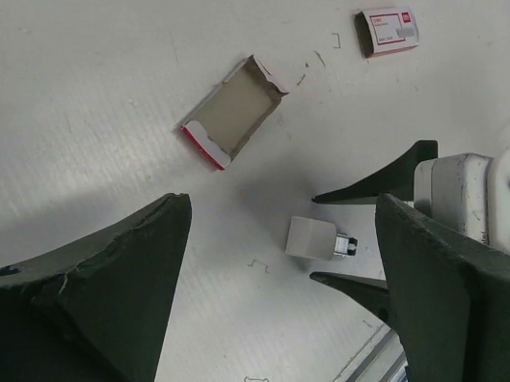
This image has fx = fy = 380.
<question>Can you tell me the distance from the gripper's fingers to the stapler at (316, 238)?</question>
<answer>133 millimeters</answer>
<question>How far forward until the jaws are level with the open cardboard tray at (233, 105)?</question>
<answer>110 millimeters</answer>
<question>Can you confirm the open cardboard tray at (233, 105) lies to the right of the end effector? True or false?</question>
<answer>false</answer>
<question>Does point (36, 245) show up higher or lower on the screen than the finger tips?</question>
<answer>lower</answer>
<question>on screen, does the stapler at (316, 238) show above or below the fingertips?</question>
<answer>below</answer>
